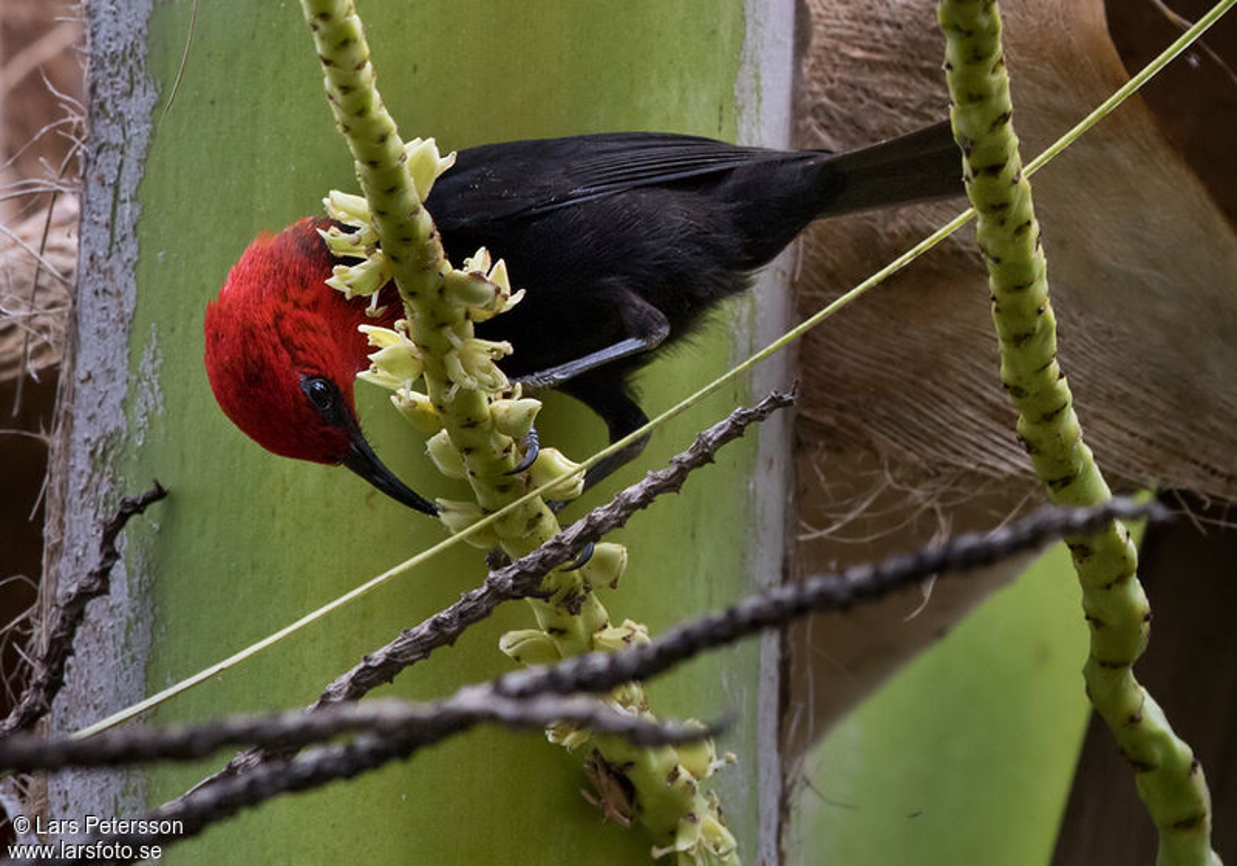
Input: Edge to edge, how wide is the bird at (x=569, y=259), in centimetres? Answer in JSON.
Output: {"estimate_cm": 4.6}
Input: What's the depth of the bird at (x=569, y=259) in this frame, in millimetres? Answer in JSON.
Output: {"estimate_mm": 275}
